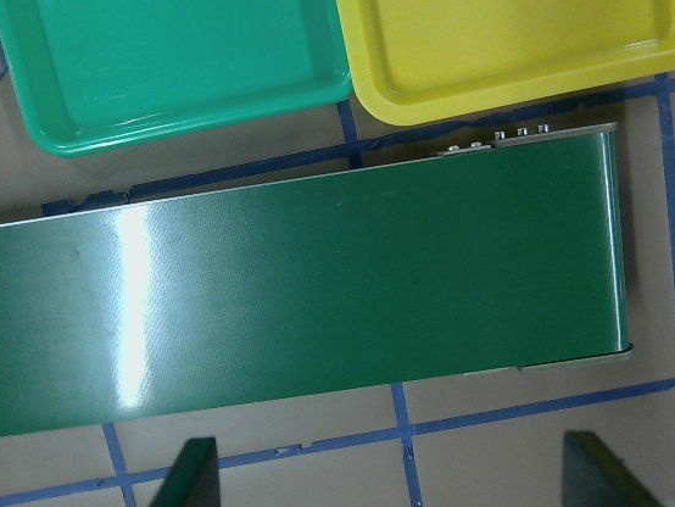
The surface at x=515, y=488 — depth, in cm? Somewhere near 48.7 cm.
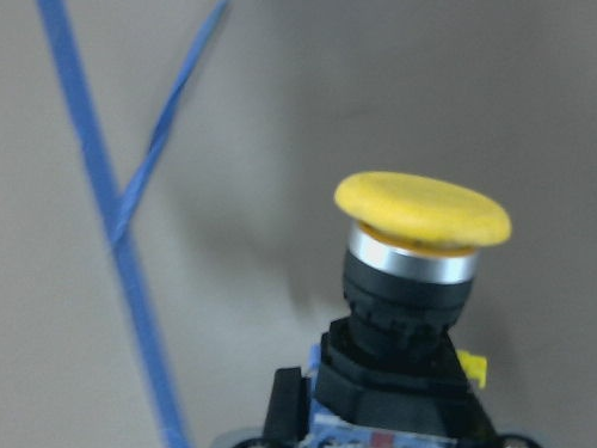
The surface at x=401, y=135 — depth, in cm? Somewhere near 19.3 cm.
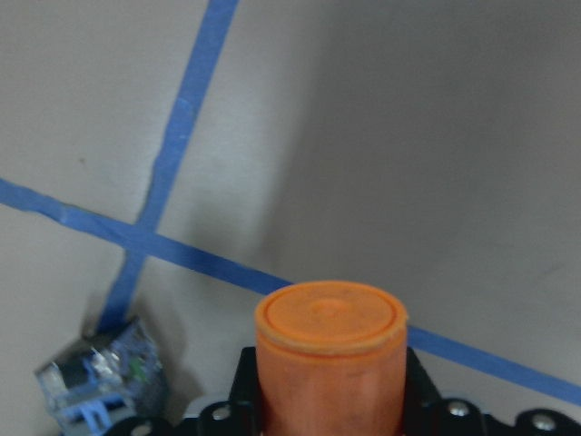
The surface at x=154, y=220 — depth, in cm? Somewhere near 17.4 cm.
